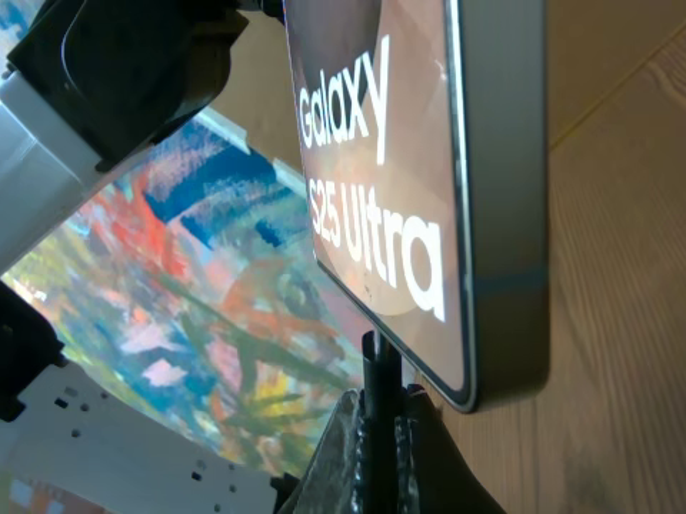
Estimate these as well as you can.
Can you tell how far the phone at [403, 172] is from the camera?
1.8 inches
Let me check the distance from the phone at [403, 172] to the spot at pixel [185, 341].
50.3 inches
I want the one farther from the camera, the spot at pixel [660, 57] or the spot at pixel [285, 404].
the spot at pixel [285, 404]
